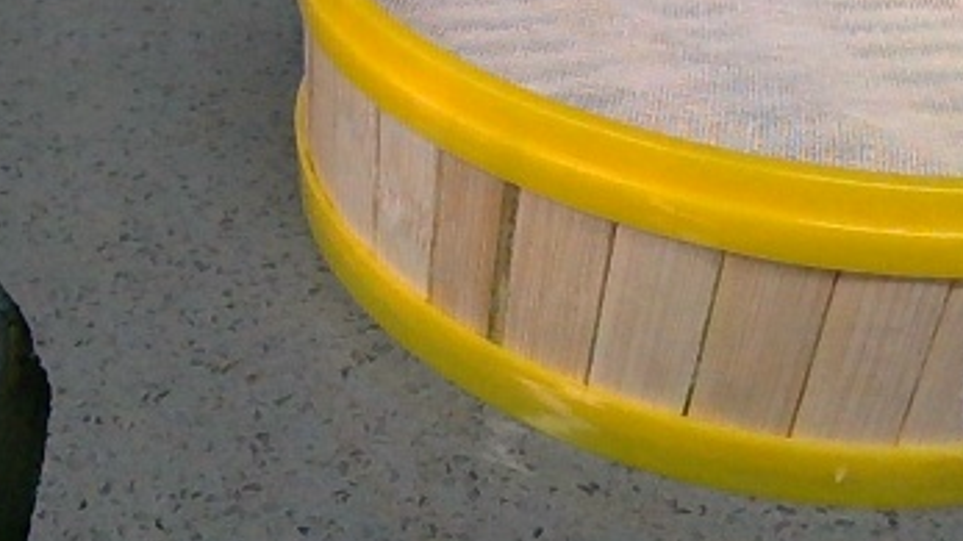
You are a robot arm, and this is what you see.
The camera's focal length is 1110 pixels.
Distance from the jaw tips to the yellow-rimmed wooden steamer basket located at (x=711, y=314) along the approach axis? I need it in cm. 6.5
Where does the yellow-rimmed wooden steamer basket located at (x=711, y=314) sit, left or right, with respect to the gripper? right
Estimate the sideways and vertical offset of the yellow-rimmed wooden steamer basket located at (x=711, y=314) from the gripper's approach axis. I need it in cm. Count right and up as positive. (4.2, -4.5)
